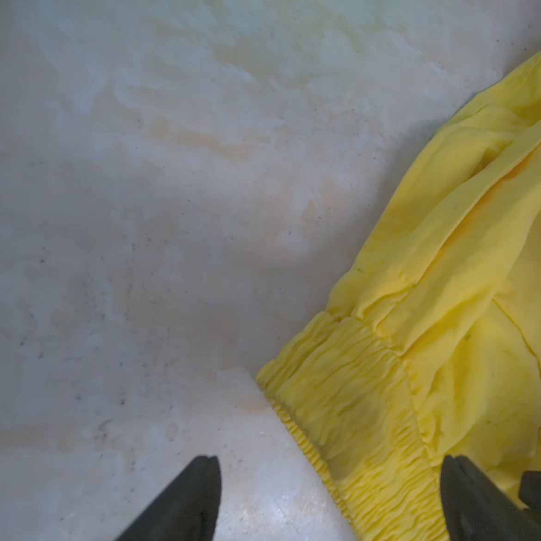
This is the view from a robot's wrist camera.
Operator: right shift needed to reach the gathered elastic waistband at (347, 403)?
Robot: Yep
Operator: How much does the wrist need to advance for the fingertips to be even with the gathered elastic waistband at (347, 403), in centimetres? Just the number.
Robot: 4
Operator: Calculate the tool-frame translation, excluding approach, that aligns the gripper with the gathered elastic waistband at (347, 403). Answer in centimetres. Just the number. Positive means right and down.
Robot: [1, 2]
